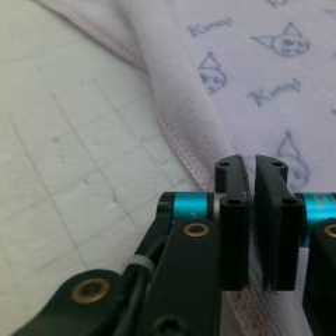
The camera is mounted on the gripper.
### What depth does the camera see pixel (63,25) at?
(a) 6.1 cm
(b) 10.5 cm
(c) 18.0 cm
c

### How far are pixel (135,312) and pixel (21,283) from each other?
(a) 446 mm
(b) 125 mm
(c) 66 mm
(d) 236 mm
c

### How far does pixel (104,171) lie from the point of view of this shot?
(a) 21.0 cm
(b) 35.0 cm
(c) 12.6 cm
c

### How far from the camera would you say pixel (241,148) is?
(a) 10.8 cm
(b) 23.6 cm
a

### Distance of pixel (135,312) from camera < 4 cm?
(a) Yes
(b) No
b

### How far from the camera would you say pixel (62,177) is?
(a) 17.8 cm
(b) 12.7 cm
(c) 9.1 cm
b

